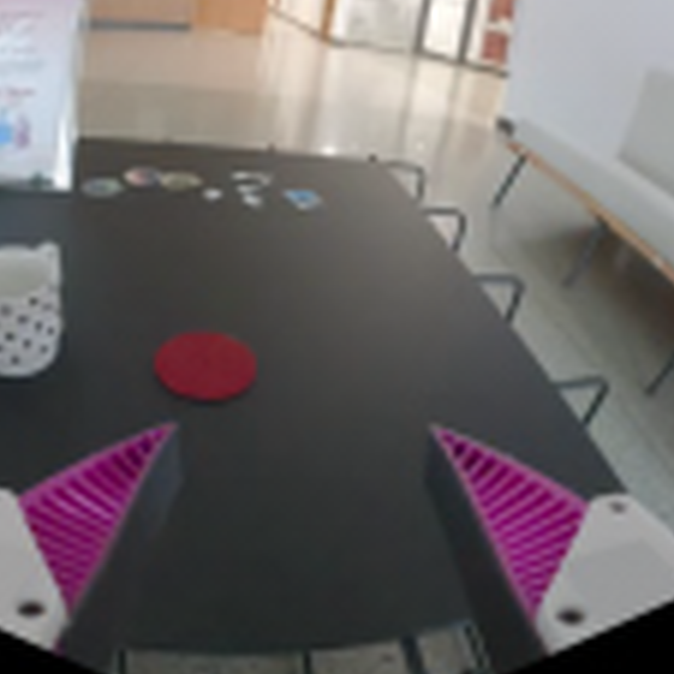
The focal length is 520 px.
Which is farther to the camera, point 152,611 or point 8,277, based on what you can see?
point 8,277

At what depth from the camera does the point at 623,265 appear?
188.6cm

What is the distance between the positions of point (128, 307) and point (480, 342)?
1.225 ft

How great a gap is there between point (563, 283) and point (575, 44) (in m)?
1.887

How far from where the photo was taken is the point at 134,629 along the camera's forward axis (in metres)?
0.247

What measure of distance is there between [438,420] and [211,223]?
0.415 metres

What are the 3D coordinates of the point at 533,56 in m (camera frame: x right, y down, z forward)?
(1.385, -1.832, 2.997)

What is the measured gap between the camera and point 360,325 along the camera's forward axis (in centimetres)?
55.3

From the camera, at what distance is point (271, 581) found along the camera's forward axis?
0.981ft

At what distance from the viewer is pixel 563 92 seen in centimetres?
272.3

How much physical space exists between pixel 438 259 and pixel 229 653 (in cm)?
58.0

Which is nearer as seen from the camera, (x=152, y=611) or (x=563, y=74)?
(x=152, y=611)

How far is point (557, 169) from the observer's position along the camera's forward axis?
1717 mm

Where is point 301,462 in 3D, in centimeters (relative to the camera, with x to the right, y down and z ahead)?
(-2.6, 9.5, 38.6)

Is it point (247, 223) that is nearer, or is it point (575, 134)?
point (247, 223)

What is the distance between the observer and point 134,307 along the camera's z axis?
0.498m

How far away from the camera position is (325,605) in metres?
0.291

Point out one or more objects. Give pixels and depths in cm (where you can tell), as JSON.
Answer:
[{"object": "white cup", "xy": [14, 313], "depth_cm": 33.7}, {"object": "dark table", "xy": [265, 408], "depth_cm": 42.5}, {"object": "pale floor", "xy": [354, 98]}, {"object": "red lid", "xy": [205, 360], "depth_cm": 45.2}]
